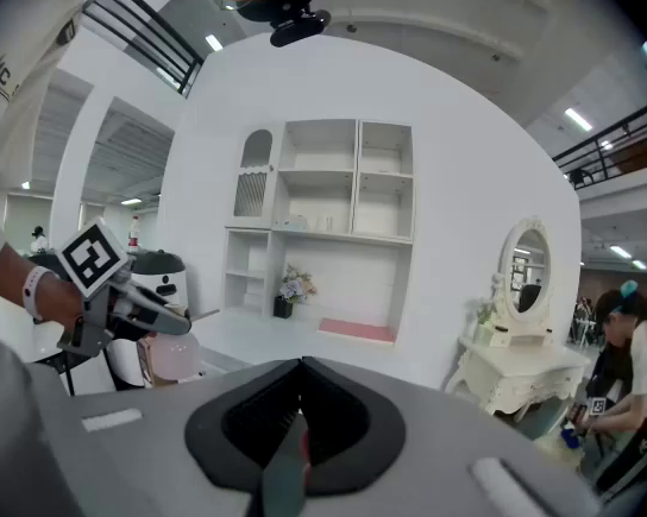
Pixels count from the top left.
[request] Give an estimate of the distance between the pink bottle at (170, 357) and the point at (463, 295). Answer in cm. A rough figure will do. Just the number.
[reply] 135
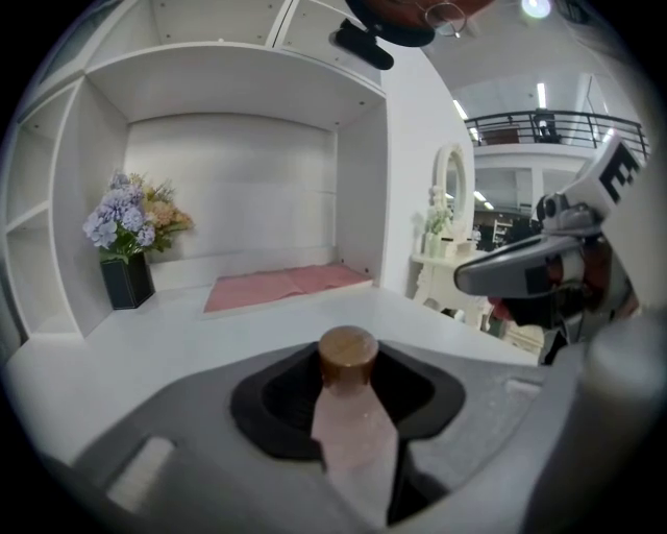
[request] Give an estimate of the distance between the point at (350, 308) and the brown cap at (347, 359). Answer in cm. A rough figure will do. Just the number.
[reply] 23
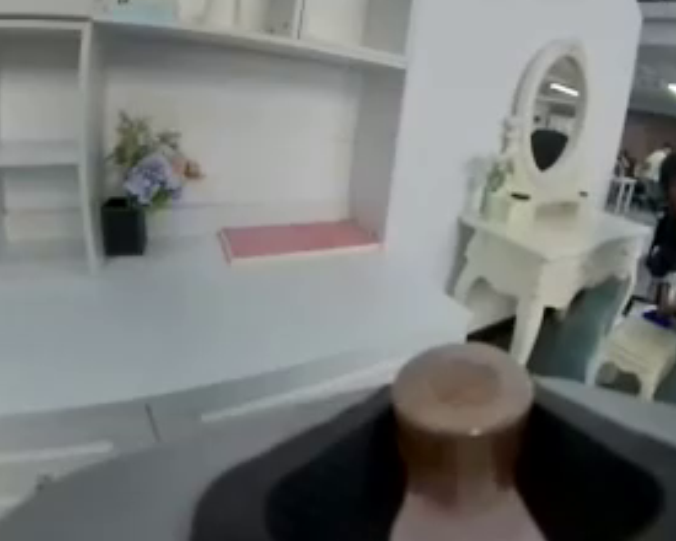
[request] Give an estimate of the distance between the cap at (463, 409) and the flower pot at (138, 175). Answer in cm. A rough figure will do. Just the number.
[reply] 84
